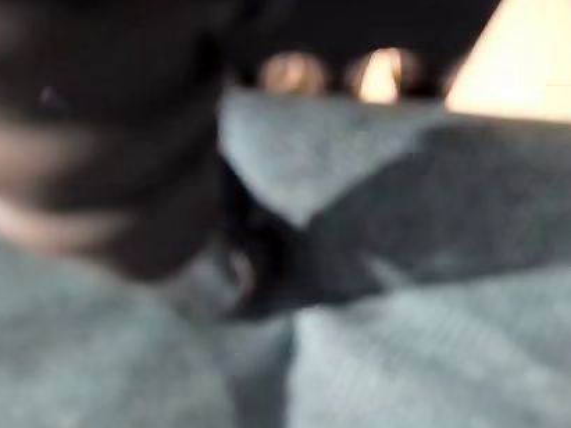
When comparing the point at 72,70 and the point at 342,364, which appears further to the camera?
the point at 342,364

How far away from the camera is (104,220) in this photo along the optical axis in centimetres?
6.1

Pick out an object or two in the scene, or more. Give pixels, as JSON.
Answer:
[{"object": "teal cloth", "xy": [505, 396]}]

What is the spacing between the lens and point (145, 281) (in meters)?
0.075

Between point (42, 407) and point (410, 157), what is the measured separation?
0.089 metres

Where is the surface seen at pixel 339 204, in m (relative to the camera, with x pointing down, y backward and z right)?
(-0.002, -0.097, 0.012)

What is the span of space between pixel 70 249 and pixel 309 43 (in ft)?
0.174

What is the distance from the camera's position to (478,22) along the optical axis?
0.086 metres

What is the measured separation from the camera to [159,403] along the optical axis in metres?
0.083

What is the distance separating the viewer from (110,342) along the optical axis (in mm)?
84

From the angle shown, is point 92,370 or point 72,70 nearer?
point 72,70

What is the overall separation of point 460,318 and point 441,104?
50mm

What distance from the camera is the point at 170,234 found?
70 millimetres

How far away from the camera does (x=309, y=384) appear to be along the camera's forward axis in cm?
8.9

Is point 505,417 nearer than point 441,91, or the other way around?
point 505,417

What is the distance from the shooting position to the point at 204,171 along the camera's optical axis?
2.64 inches

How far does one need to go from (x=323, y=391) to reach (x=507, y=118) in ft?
0.253

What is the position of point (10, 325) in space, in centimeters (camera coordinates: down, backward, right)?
(2.1, -8.1, -5.0)
